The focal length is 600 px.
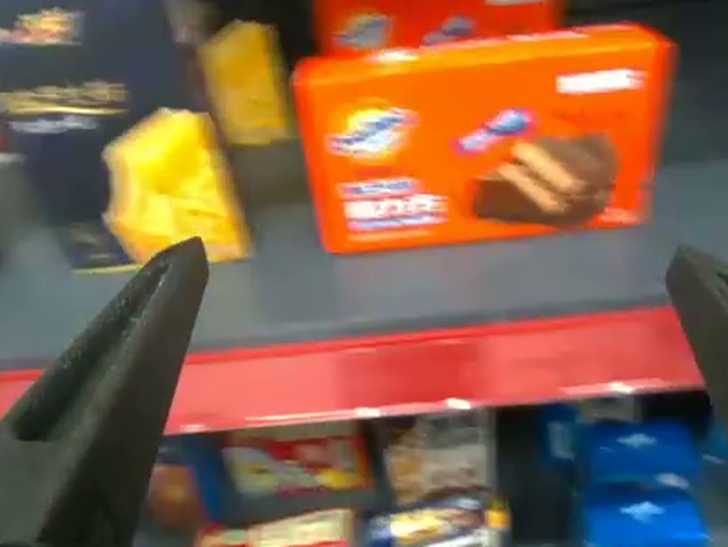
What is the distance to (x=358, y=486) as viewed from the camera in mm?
640

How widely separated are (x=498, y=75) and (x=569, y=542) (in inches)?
18.42

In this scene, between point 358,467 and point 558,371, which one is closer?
point 558,371

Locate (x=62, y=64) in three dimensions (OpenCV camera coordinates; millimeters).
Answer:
(-139, -97, 283)

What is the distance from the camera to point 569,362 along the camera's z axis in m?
0.279

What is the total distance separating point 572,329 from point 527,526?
40.1cm

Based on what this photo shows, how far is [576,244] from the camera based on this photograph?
31.3 centimetres

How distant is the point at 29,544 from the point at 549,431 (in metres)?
0.635

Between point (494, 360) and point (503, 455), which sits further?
point (503, 455)

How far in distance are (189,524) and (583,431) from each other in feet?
1.344

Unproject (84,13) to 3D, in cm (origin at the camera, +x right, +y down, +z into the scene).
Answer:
(-12.3, -11.5, 27.1)

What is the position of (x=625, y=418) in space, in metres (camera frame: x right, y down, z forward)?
(0.252, 0.140, 0.555)

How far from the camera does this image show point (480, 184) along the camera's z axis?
0.308 metres

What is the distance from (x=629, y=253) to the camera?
0.985 ft

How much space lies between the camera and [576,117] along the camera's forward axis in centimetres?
28.6

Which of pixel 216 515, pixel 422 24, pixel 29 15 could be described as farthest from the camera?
pixel 216 515

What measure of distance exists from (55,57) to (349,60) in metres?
0.135

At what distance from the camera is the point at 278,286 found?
1.047 feet

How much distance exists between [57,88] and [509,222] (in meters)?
0.234

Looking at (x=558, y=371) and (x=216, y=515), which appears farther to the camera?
(x=216, y=515)

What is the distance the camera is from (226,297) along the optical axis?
1.045 feet

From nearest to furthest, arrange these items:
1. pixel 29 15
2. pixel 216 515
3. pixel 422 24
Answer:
pixel 29 15, pixel 422 24, pixel 216 515

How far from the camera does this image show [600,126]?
0.288 meters
